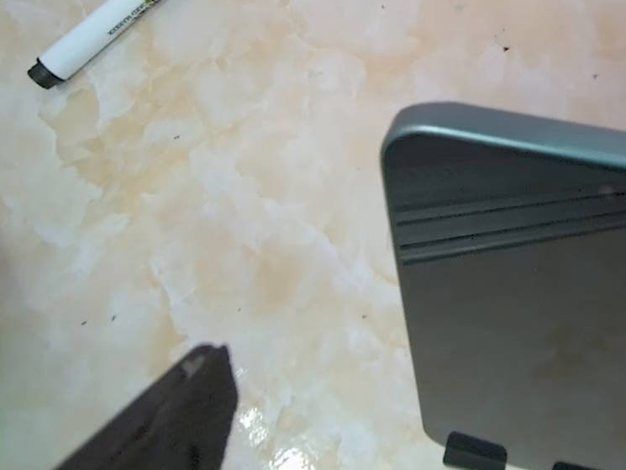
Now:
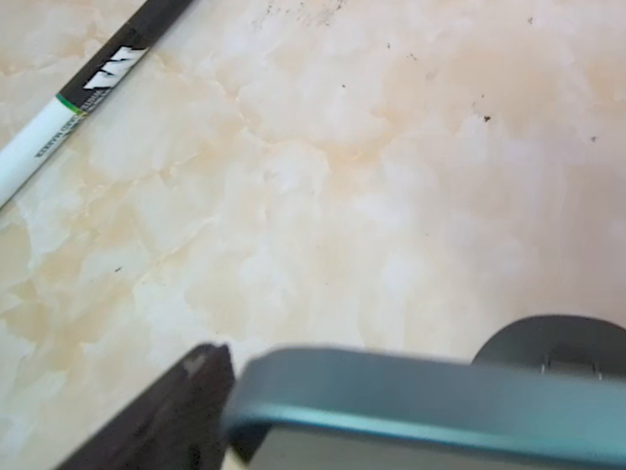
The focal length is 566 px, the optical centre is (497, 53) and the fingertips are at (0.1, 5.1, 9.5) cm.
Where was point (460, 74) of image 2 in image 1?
[485, 9]
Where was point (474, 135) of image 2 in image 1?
[493, 61]
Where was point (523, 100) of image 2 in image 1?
[538, 37]
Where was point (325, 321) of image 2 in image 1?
[355, 197]
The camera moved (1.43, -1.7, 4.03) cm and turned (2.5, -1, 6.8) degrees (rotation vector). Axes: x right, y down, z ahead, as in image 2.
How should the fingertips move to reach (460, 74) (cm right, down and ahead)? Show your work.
Match in image 1: (485, 9)
Lens distortion: small, but non-square pixels can throw off triangulation
Depth by eye ≈ 25.9 cm
Right of the camera = (x - centre x) * depth / focal length = (460 - 497) * 25.9 / 566 = -1.7 cm
Down from the camera = (y - centre y) * depth / focal length = (74 - 53) * 25.9 / 566 = 1.0 cm
From the fingertips = (right, down, depth) - fingertips = (-1.7, 1.0, 25.9) - (0.1, 5.1, 9.5) = (-1.8, -4.1, 16.4) cm
Between the fingers? no
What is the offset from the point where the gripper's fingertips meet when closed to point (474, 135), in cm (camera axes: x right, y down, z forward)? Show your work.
Match in image 1: (493, 61)
Lens distortion: small, but non-square pixels can throw off triangulation
Depth by eye ≈ 24.6 cm
Right of the camera ≈ -1.0 cm
Down from the camera ≈ 3.3 cm
From the fingertips = (right, down, depth) - fingertips = (-1.0, 3.3, 24.6) - (0.1, 5.1, 9.5) = (-1.1, -1.8, 15.1) cm
Between the fingers? no
